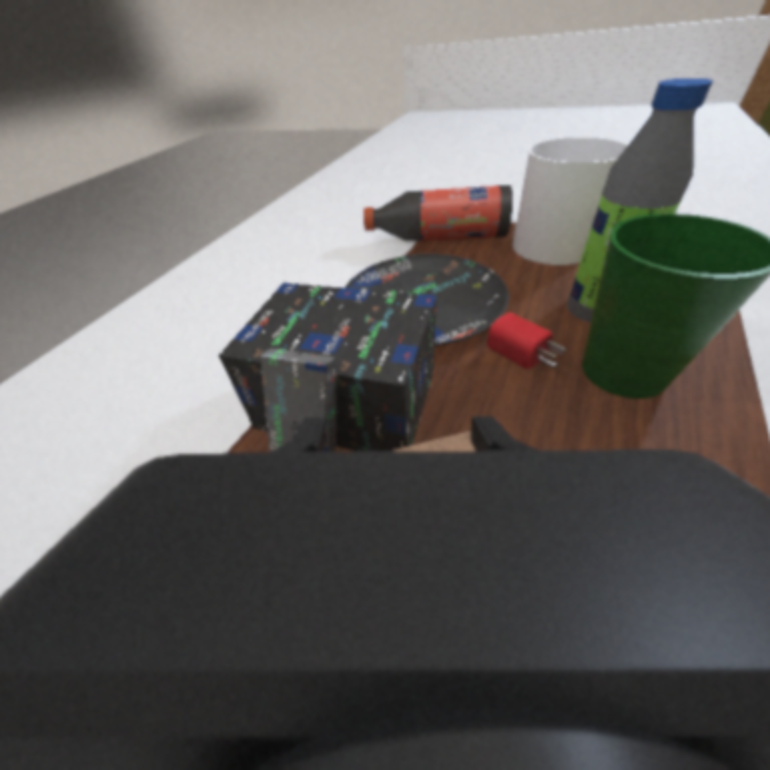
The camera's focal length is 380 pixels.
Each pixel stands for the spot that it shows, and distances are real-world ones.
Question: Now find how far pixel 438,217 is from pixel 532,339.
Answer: 24 cm

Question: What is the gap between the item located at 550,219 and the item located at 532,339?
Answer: 15 cm

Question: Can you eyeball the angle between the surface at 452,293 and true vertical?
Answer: 90°

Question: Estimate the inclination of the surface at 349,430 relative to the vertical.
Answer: 0°

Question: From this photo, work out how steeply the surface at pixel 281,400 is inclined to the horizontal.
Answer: 68°

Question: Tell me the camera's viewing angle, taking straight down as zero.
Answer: 45°

